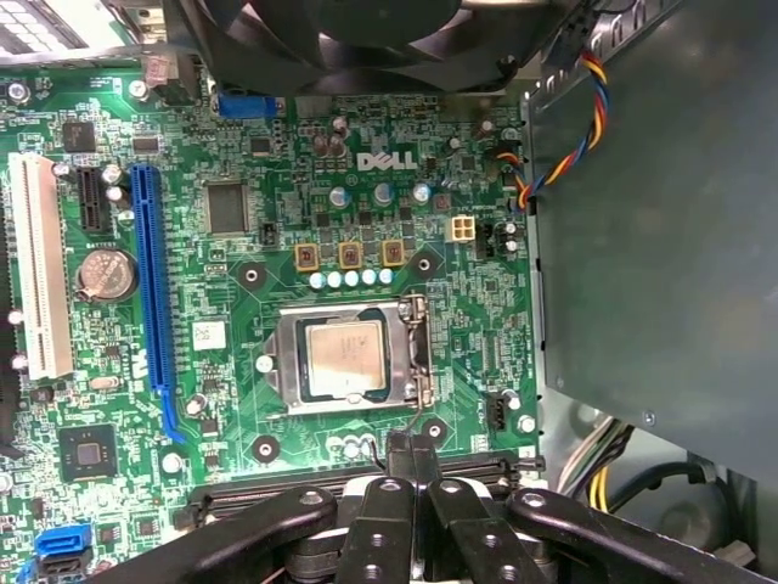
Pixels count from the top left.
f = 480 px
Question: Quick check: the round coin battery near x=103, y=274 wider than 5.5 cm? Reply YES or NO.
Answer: NO

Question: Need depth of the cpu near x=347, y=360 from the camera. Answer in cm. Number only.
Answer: 20.7

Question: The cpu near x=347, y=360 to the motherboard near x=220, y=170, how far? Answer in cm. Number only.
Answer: 9.7

